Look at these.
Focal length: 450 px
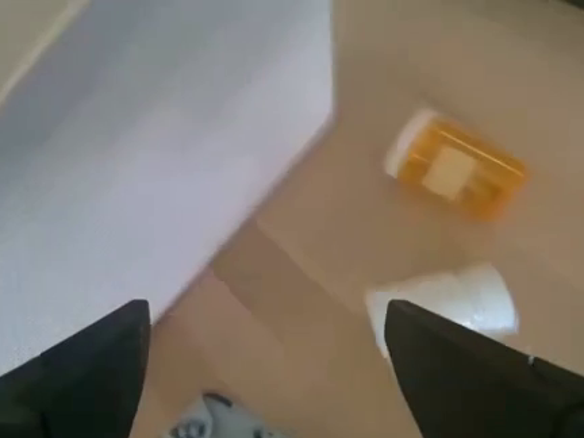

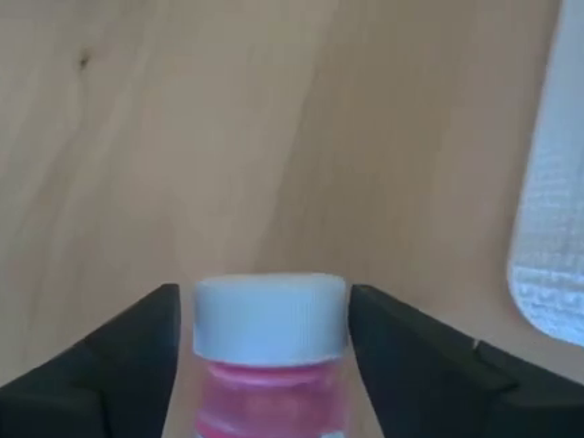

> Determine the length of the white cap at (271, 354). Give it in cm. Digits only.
3
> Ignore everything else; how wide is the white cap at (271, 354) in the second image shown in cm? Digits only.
2
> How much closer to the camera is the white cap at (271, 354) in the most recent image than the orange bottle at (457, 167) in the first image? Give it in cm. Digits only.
17
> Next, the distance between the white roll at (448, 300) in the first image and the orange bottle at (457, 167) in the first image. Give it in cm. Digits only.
8
